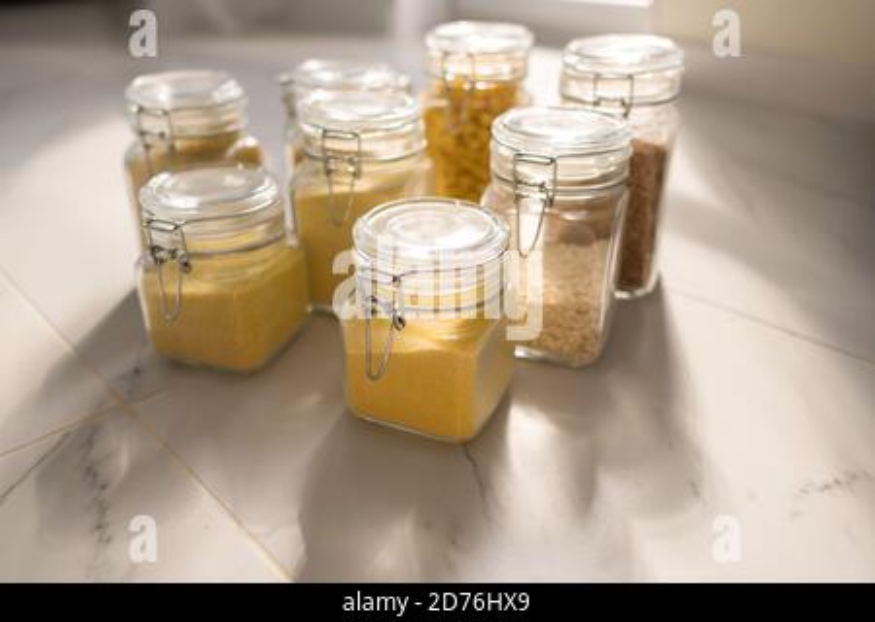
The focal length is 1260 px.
- Measure the width of the glass storage jar near x=650, y=119 from the image. Give it in meters. Leave out the unit.
= 0.078
- Determine the distance from the glass storage jar near x=650, y=119 to the glass lid near x=428, y=236. Give it in meters. Leave out the unit.
= 0.229
- Which of these is bigger in the real scene: the glass storage jar near x=650, y=119 or the metal wire bail closure near x=168, y=257?
= glass storage jar
